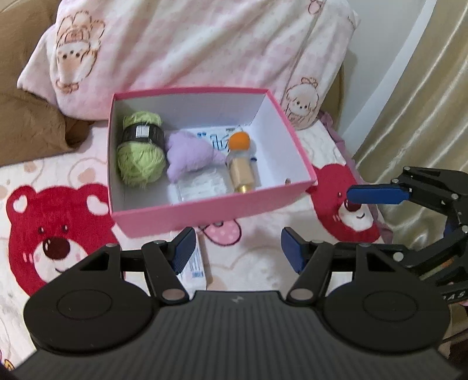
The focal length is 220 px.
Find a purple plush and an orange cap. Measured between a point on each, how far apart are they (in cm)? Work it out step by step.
Purple plush: pixel (190, 158), depth ≈ 31.5 cm
Orange cap: pixel (239, 141), depth ≈ 37.7 cm
Difference across the image ≈ 8.1 cm
Depth difference = 37.7 - 31.5 = 6.2 cm
Total distance = √(difference across the image² + depth difference²) = √(8.1² + 6.2²) = 10.2 cm
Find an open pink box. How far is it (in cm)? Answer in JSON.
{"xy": [205, 212], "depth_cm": 27.9}
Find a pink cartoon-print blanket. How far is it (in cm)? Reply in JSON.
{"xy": [190, 44], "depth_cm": 30.7}
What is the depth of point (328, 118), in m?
0.554
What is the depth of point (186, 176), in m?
0.338
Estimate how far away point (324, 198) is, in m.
0.419
